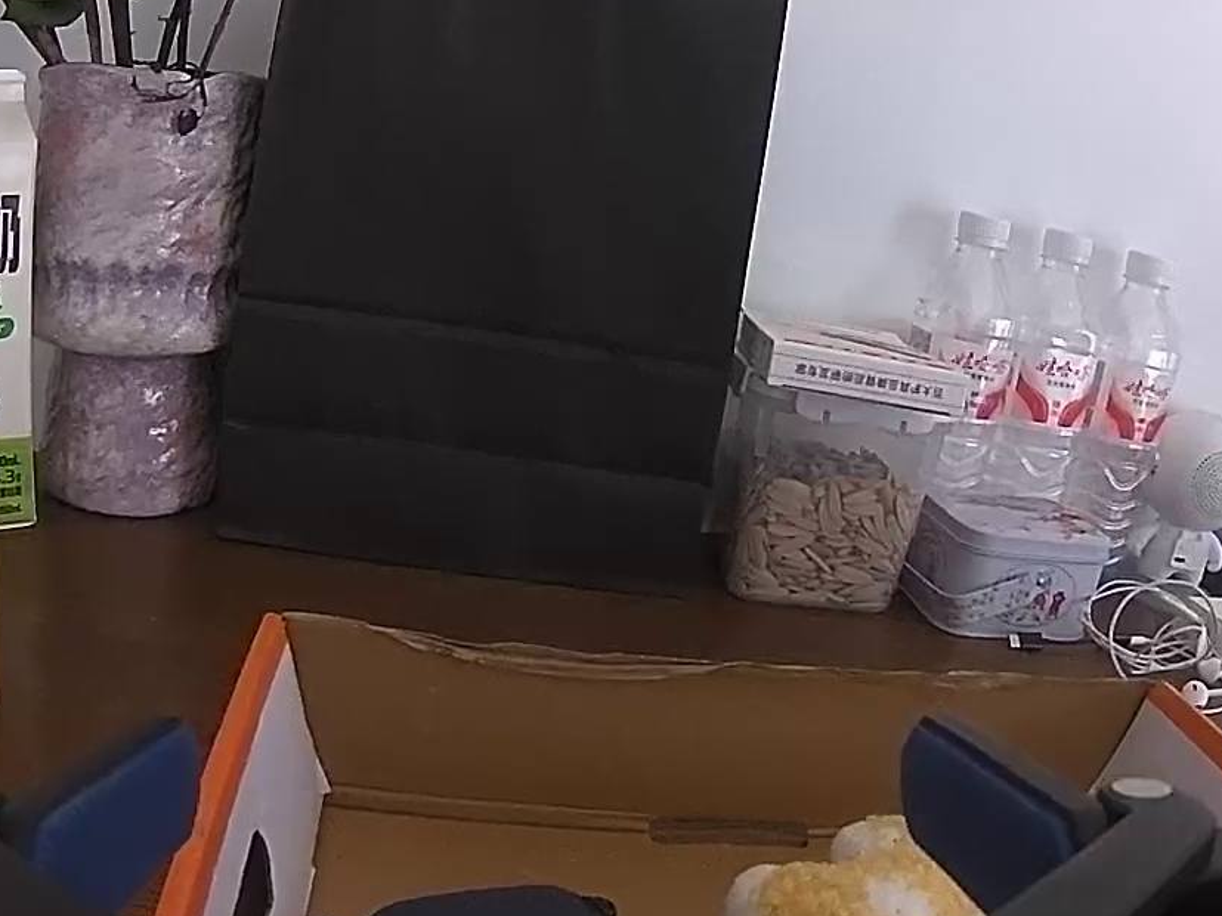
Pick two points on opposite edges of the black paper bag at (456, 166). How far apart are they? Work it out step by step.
Real span: about 24.4 cm
Endpoints: (259, 137), (753, 212)
Apparent span = sqrt((753 - 259)^2 + (212 - 137)^2) = 500 px
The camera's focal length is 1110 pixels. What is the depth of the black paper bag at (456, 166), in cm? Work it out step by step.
Depth = focal length * real span / apparent span = 1110 * 24.4 / 500 = 54.2 cm
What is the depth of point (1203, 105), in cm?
62.0
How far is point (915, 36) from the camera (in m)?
0.606
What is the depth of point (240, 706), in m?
0.275
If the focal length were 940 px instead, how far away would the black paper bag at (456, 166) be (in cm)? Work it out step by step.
Depth = focal length * real span / apparent span = 940 * 24.4 / 500 = 45.9 cm
